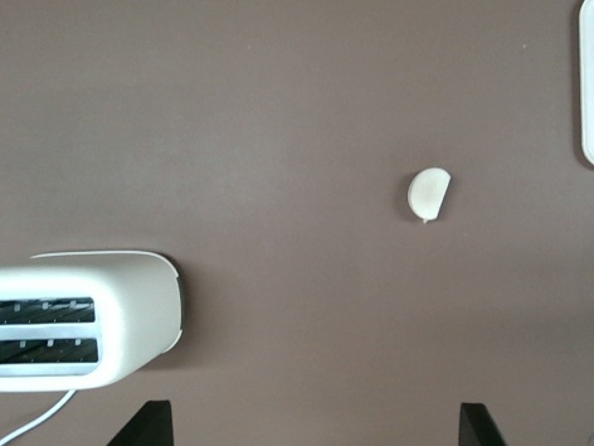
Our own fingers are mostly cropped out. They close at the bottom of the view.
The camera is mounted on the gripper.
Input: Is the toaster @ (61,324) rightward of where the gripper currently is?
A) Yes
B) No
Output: B
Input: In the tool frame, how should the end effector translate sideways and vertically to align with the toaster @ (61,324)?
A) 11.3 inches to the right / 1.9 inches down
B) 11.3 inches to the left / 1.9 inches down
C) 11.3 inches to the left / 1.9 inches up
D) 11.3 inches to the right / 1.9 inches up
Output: B
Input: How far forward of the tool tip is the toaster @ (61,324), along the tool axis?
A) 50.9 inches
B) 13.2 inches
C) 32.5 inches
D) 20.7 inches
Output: B
